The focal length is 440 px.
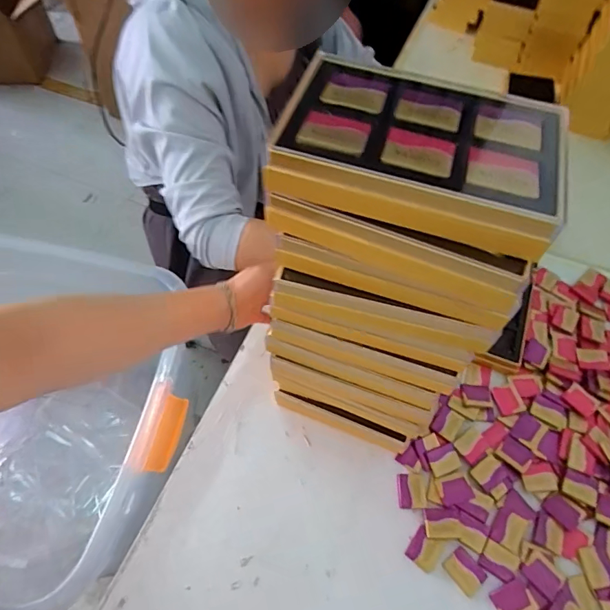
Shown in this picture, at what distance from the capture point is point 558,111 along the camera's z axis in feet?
0.930

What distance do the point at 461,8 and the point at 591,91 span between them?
0.437 m

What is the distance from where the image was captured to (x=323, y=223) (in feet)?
0.930

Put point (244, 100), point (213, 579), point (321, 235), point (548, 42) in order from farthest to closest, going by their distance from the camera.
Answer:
point (548, 42), point (244, 100), point (213, 579), point (321, 235)

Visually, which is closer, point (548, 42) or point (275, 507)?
point (275, 507)

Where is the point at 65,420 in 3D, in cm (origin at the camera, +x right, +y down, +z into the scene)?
(-48.1, 23.2, 89.3)

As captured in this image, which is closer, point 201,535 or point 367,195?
point 367,195

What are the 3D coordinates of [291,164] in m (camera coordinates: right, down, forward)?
(-0.008, -0.081, 0.256)

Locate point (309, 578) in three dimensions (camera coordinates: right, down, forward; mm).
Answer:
(5, 304, 494)

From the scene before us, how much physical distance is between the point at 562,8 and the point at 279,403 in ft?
3.353

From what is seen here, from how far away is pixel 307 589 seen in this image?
48.9cm

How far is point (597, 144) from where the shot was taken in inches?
36.93

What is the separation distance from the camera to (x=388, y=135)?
10.31 inches

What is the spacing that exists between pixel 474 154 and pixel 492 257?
0.200 ft

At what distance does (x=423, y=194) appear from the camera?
0.245 metres

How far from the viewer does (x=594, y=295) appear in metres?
0.712

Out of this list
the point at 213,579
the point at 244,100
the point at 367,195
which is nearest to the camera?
the point at 367,195

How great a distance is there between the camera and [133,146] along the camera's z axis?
30.79 inches

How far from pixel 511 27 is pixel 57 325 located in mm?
1141

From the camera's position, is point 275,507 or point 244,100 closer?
point 275,507

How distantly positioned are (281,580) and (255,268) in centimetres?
35.4

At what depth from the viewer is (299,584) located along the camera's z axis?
0.491 meters

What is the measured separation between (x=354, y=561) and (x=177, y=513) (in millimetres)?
212
